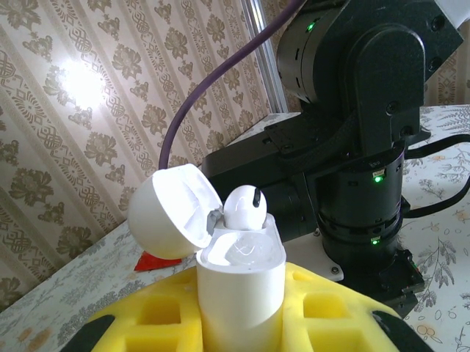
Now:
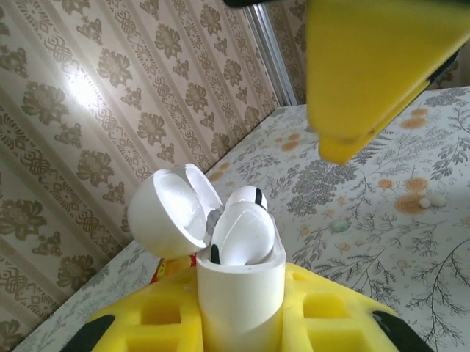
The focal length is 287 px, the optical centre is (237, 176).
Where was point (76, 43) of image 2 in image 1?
[95, 36]
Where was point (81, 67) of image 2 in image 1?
[98, 58]
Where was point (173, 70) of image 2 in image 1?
[179, 70]
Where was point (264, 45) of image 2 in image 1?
[262, 56]
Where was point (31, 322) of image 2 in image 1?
[30, 282]
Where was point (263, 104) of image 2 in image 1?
[257, 109]
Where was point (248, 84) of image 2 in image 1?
[245, 90]
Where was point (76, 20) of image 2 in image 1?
[98, 16]
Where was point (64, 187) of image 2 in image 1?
[72, 162]
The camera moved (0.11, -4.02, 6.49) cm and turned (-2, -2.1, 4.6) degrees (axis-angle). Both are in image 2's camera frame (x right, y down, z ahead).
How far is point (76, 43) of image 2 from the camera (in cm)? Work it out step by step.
Same point in image 1: (95, 36)
Lens distortion: small
With the camera's turn undone = (95, 36) rotated by (2, 2.1, -4.6) degrees = (95, 38)
Shift in x = 95 - 76 = 19 px
Pixels from centre = 95 - 237 = -142 px
Depth = (focal length × move right - pixels from centre × move ahead) / shift = (287 × 0.11 - (-142) × 6.49) / 19 = (31.57 - (-921.58)) / 19 = 953.15 / 19 = 50.2 cm
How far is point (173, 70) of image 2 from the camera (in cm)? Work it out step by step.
Same point in image 1: (179, 70)
Lens distortion: small
With the camera's turn undone = (179, 70) rotated by (2, 2.1, -4.6) degrees = (180, 64)
Shift in x = 180 - 173 = 7 px, too small to triangulate
Depth ≈ 63.8 cm
